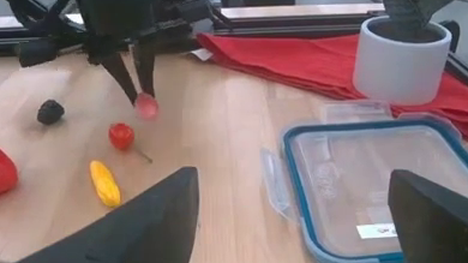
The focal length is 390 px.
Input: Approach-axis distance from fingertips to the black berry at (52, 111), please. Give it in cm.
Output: 30.0 cm.
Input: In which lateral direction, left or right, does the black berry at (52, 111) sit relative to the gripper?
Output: Left.
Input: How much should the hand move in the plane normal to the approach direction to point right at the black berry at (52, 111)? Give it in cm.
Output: 23.1 cm left; 7.0 cm down.
